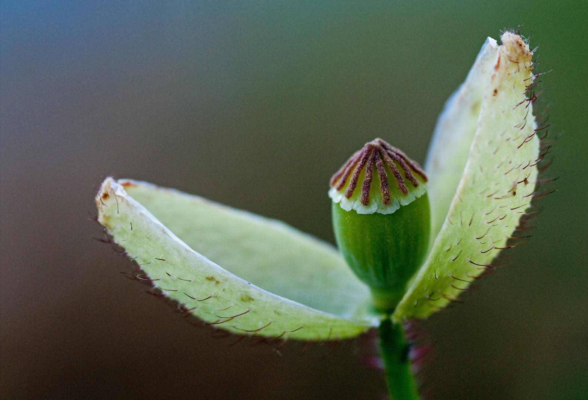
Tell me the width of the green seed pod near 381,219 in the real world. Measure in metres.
0.006
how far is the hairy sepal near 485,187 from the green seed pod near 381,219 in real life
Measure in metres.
0.007
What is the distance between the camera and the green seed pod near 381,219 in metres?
0.041
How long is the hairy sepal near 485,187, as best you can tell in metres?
0.017
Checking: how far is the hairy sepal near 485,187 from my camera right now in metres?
0.038
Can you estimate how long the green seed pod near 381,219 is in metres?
0.011
